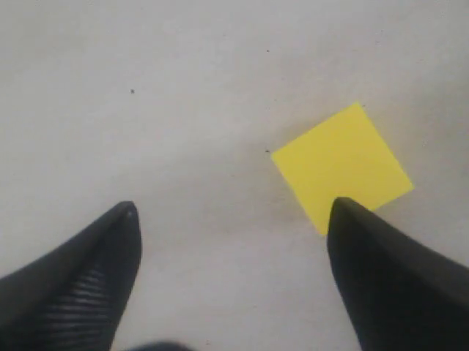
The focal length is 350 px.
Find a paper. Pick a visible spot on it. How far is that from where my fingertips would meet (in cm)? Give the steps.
Where the fingertips would meet: at (228, 241), depth: about 12.1 cm
Paper: at (341, 159), depth: about 21.7 cm
Forward = object depth - fingertip depth = 21.7 - 12.1 = 9.6 cm
Right of the fingertips: about 6.9 cm
Down from the fingertips: about -2.9 cm
Straight-line distance = sqrt(forward^2 + right^2 + down^2) = sqrt(9.6^2 + 6.9^2 + (-2.9)^2) = 12.2 cm
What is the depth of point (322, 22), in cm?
28.0
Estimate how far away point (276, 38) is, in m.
0.29
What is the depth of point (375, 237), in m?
0.10
